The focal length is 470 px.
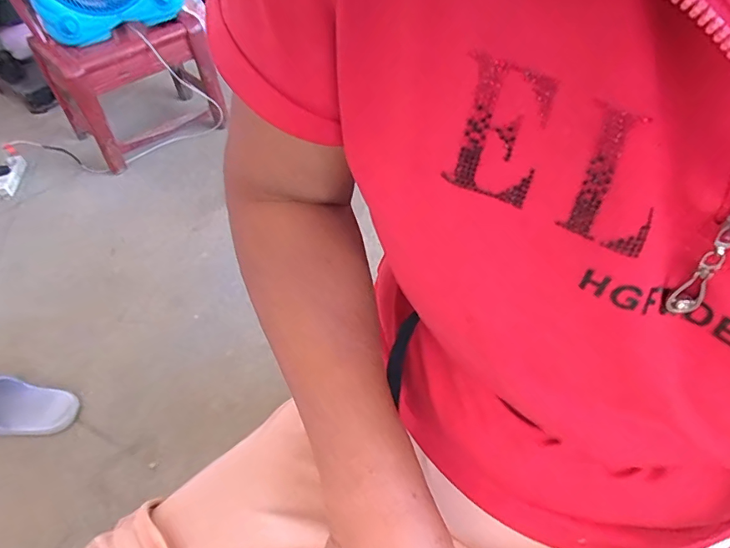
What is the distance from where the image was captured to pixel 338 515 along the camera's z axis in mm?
258

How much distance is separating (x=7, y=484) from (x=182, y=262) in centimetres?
51.6

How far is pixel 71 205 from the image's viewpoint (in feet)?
3.916

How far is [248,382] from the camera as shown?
92.9cm

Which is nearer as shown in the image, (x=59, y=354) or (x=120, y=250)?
(x=59, y=354)

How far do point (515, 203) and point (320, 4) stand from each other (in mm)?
101

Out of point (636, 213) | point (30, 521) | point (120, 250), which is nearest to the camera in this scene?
point (636, 213)

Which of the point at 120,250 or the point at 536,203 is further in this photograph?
the point at 120,250

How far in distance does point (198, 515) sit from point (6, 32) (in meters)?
1.520

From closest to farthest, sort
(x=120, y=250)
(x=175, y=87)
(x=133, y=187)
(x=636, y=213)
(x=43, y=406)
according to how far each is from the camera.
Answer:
(x=636, y=213)
(x=43, y=406)
(x=120, y=250)
(x=133, y=187)
(x=175, y=87)

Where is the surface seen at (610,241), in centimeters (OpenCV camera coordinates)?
(8.4, -1.1, 15.9)

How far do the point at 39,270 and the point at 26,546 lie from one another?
0.587 m

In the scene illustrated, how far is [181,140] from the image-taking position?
135.0 centimetres

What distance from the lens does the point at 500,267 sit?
19.6cm

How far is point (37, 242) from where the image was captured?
44.41 inches

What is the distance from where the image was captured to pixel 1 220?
3.825 ft

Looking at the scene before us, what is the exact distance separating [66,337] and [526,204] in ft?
3.481

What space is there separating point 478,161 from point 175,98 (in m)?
1.556

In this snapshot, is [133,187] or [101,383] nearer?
[101,383]

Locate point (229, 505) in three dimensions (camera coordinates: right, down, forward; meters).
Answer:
(-0.104, 0.179, 0.369)

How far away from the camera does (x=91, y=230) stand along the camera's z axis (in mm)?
1144

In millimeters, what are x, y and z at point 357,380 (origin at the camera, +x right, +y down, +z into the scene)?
(-4, 63, 281)

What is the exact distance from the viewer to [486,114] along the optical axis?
165 millimetres
